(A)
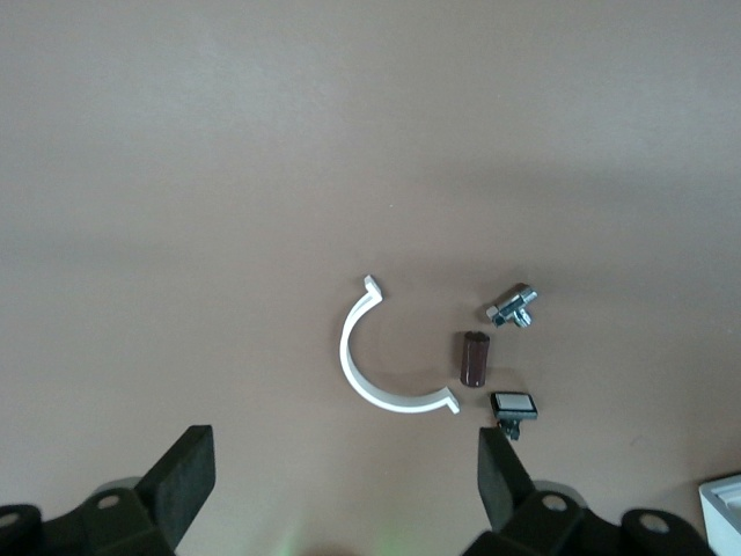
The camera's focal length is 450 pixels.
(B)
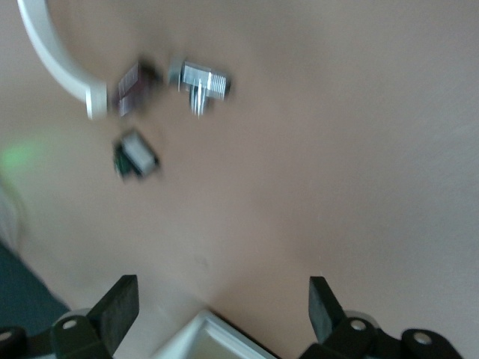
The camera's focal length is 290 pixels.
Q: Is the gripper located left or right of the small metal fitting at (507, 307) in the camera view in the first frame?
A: left
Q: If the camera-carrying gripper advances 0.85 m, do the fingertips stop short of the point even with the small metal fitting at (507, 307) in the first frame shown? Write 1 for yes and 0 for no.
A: 0
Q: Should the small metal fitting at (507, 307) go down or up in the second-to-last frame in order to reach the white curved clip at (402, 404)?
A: down
